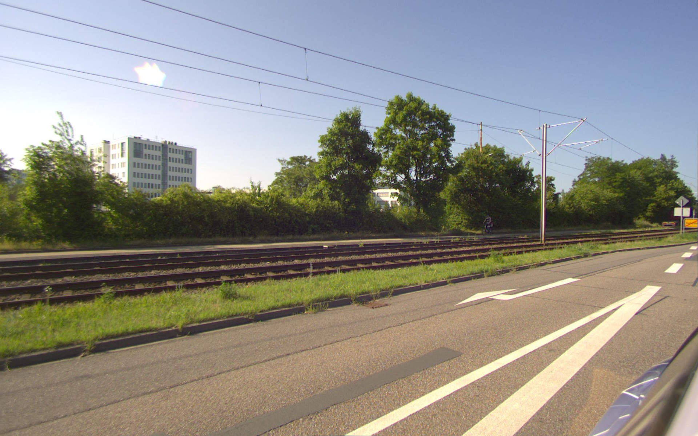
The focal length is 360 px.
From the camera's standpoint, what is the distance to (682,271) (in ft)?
33.2

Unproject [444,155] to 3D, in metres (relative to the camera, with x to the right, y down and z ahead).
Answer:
(8.06, -4.51, 29.06)

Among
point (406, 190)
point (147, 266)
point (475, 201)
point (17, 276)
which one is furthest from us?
point (475, 201)

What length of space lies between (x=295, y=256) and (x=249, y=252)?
8.74ft

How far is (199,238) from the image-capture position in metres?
19.9

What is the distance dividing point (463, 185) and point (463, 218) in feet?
10.5

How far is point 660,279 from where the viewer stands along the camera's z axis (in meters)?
8.95

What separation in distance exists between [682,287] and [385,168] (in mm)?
22410

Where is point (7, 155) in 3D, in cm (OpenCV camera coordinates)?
(-2950, -491, 3159)

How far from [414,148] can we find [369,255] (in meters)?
18.8

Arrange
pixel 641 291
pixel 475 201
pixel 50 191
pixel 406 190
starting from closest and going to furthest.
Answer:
pixel 641 291 < pixel 50 191 < pixel 406 190 < pixel 475 201

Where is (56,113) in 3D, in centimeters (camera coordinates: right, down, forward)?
(-1291, -433, 1616)

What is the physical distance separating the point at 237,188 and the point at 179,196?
4.63 m

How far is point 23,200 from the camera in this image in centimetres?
1609

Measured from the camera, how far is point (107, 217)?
1977 cm

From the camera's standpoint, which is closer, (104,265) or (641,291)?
(641,291)

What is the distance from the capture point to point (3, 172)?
101 ft

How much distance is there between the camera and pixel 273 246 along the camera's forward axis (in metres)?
18.0

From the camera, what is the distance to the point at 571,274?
382 inches

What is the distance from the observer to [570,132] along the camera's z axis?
2174cm

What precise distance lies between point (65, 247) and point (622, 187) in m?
73.9

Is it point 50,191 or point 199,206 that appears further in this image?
point 199,206

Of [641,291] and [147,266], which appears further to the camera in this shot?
[147,266]
